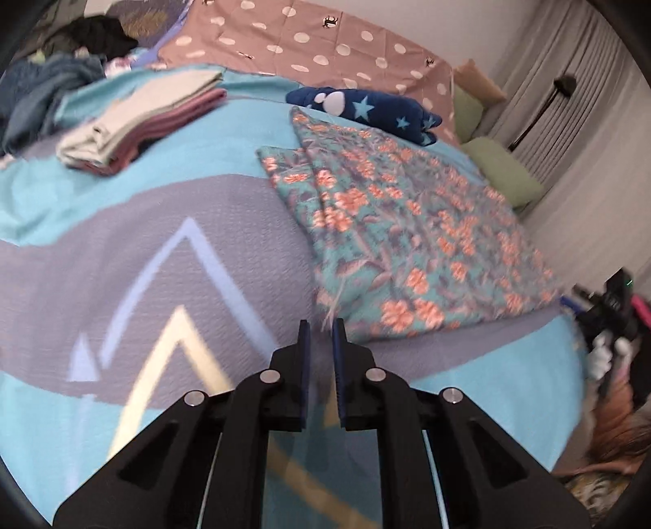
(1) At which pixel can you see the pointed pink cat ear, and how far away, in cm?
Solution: I can't spot any pointed pink cat ear.
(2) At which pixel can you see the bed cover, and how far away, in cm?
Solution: (163, 265), 12.6 centimeters
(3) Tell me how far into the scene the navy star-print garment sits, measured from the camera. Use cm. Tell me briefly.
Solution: Looks like 45.1 centimeters.
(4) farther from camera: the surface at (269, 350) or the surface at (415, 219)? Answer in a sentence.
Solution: It's the surface at (415, 219).
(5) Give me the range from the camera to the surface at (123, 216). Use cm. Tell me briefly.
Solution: Around 15.0 centimeters.
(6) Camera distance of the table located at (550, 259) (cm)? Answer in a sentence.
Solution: I can't see the table here.
